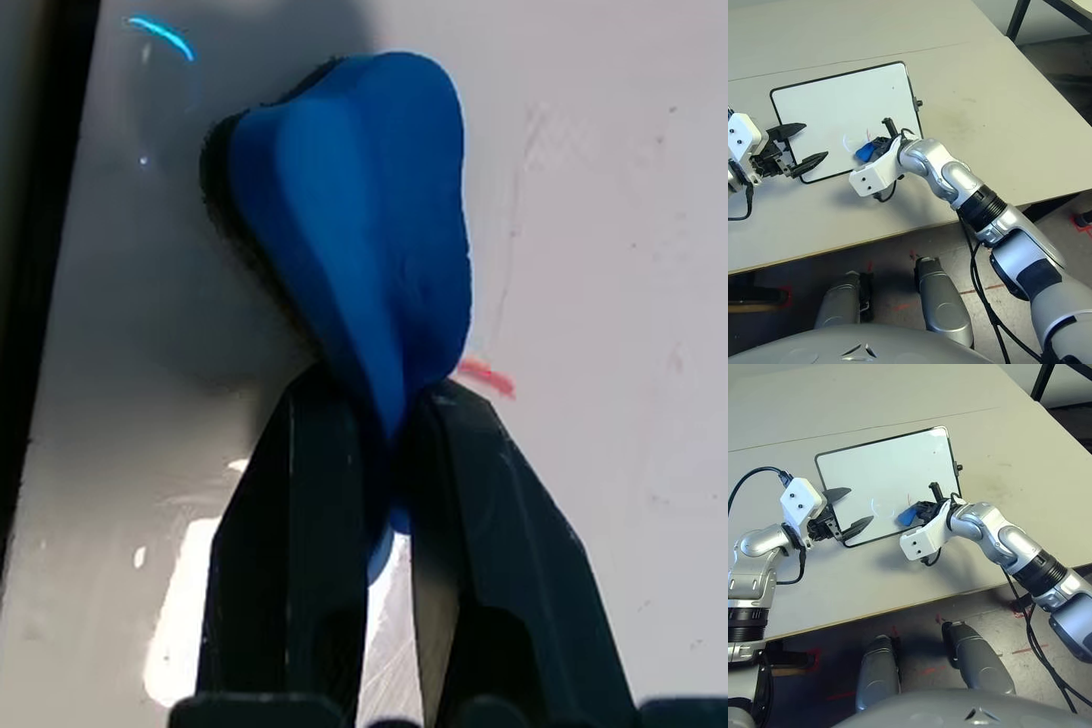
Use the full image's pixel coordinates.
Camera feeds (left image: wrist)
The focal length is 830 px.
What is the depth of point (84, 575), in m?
0.13
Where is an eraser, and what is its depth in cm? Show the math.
Position in the image: (364, 244)
Edge pixels: (289, 92), (469, 327)
Size in the image = √((469 - 289)² + (327 - 92)²) = 296 px
Real size ≈ 4.1 cm
Depth = focal length · real size / size in the image = 830 · 4.1 / 296 = 11.5 cm
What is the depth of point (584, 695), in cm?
7.2
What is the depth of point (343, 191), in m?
0.10
